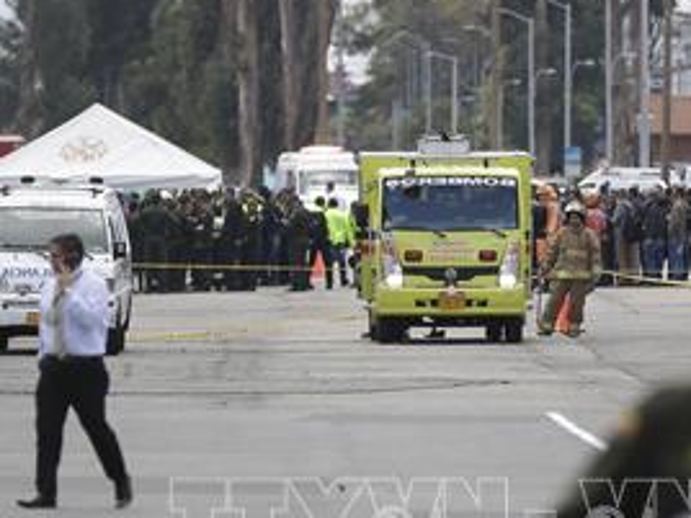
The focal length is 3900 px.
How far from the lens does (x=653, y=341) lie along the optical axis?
152ft

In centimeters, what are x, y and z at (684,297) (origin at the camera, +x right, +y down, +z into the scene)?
(553, 63, 6343)

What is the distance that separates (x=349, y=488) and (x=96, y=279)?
2.49 m

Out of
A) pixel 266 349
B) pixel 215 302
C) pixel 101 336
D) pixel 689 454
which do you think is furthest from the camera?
pixel 215 302

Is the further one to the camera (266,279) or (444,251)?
(266,279)

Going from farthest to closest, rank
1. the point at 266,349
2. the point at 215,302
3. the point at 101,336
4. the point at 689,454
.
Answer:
the point at 215,302, the point at 266,349, the point at 101,336, the point at 689,454

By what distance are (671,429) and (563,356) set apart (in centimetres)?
3413

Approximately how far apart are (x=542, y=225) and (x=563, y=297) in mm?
6058

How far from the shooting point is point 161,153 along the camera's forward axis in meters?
73.1

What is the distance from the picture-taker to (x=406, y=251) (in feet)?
154

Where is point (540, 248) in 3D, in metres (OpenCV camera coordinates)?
(2.80, -0.15, 56.07)

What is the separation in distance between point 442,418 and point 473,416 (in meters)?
0.41

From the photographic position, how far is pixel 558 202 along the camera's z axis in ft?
207

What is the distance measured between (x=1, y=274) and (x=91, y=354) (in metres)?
21.8

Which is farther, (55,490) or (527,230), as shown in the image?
(527,230)

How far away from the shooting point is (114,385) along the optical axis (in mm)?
36979

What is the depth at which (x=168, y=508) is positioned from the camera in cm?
2295

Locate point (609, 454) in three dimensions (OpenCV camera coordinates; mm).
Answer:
(604, 448, 8901)

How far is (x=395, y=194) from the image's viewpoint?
156 feet

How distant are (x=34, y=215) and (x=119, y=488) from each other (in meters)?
23.4

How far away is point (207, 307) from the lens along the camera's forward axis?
201 feet

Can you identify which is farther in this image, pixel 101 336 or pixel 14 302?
pixel 14 302

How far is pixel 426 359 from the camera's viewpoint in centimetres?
4287
